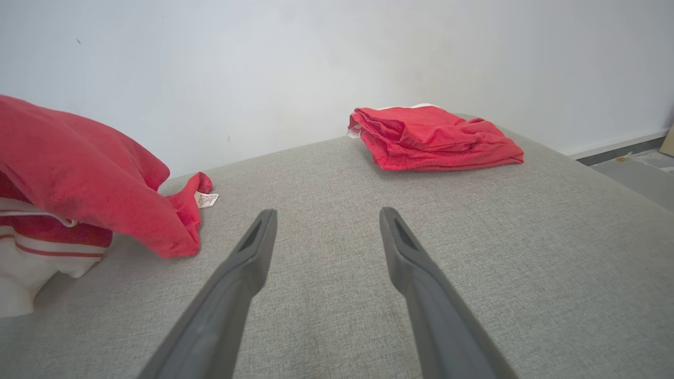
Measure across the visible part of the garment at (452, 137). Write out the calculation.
True span ≈ 16.2 cm
Edges: (360, 137), (506, 137)
Span in the image = 506 - 360 = 146 px
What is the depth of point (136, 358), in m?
0.170
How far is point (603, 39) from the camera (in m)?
0.588
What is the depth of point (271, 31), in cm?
48.4
